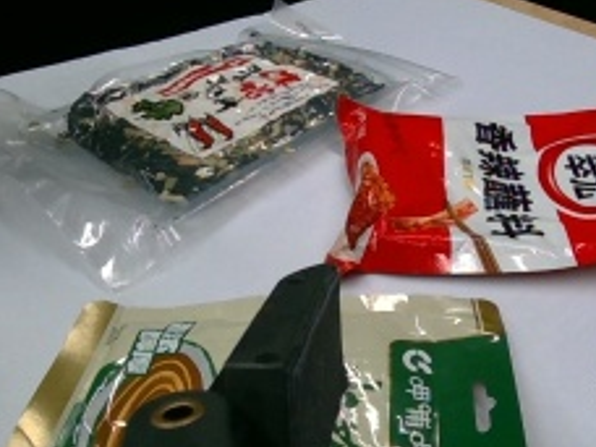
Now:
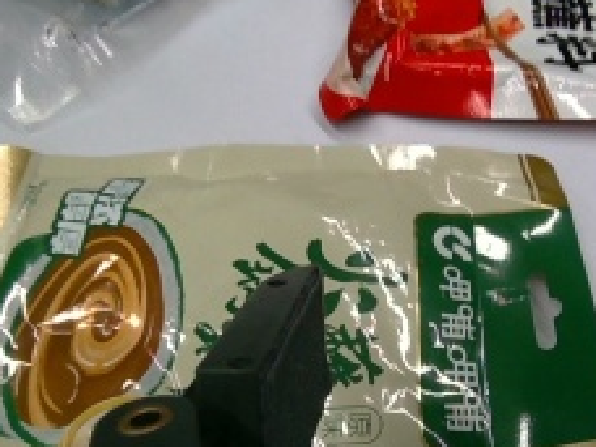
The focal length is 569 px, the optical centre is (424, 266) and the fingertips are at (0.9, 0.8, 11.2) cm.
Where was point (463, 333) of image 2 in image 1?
[421, 423]
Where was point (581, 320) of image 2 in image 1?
[509, 412]
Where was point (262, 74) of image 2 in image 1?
[285, 248]
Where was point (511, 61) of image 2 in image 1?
[465, 233]
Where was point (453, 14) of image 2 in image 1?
[423, 203]
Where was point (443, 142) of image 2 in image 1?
[414, 291]
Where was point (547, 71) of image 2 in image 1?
[492, 240]
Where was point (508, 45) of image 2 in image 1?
[464, 223]
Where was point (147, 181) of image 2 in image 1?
[198, 323]
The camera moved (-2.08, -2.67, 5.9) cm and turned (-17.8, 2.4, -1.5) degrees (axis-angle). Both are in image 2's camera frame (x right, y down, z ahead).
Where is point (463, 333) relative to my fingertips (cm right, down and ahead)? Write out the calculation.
Same point in image 1: (421, 423)
Lens distortion: small
Corrected for the turn = (421, 423) rotated by (17.8, -2.4, 1.5) degrees = (396, 242)
Shift in y = 242 - 333 = -91 px
Pixels from centre = 242 - 266 = -24 px
Depth = (focal length × move down - pixels from centre × move ahead) / shift = (569 × (-2.67) - (-24) × 5.9) / (-91) = (-1519.23 - (-141.6)) / (-91) = -1377.63 / (-91) = 15.1 cm
Right of the camera = (x - centre x) × depth / focal length = (463 - 424) × 15.1 / 569 = 1.0 cm
Down from the camera = (y - centre y) × depth / focal length = (333 - 266) × 15.1 / 569 = 1.8 cm
Offset = (right, down, depth) - fingertips = (1.0, 1.8, 15.1) - (0.9, 0.8, 11.2) = (0.1, 1.0, 3.9) cm
Between the fingers? no
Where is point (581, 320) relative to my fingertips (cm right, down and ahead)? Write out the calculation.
Same point in image 1: (509, 412)
Lens distortion: small
Corrected for the turn = (509, 412) rotated by (17.8, -2.4, 1.5) degrees = (481, 234)
Shift in x = 481 - 581 = -100 px
Pixels from centre = 481 - 424 = 57 px
Depth = (focal length × move right - pixels from centre × move ahead) / shift = (569 × (-2.08) - 57 × 5.9) / (-100) = (-1183.52 - 336.3) / (-100) = -1519.82 / (-100) = 15.2 cm
Right of the camera = (x - centre x) × depth / focal length = (581 - 424) × 15.2 / 569 = 4.2 cm
Down from the camera = (y - centre y) × depth / focal length = (320 - 266) × 15.2 / 569 = 1.4 cm
Offset = (right, down, depth) - fingertips = (4.2, 1.4, 15.2) - (0.9, 0.8, 11.2) = (3.3, 0.6, 4.0) cm
Between the fingers? no
